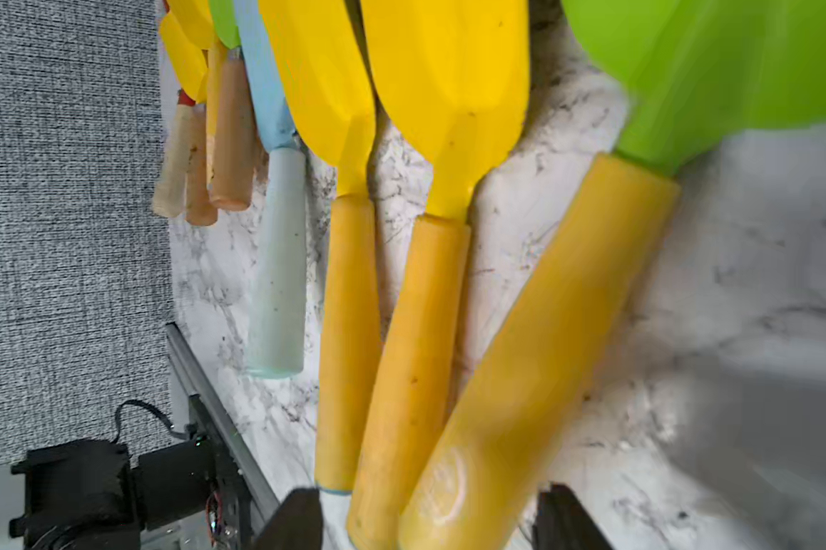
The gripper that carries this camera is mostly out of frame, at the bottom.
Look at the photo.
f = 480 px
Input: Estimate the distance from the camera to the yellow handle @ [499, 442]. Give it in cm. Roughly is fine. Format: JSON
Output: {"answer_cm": 10}
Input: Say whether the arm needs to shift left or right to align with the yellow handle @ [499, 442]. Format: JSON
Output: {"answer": "right"}
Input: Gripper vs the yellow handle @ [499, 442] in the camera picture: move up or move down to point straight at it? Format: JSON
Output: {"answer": "up"}
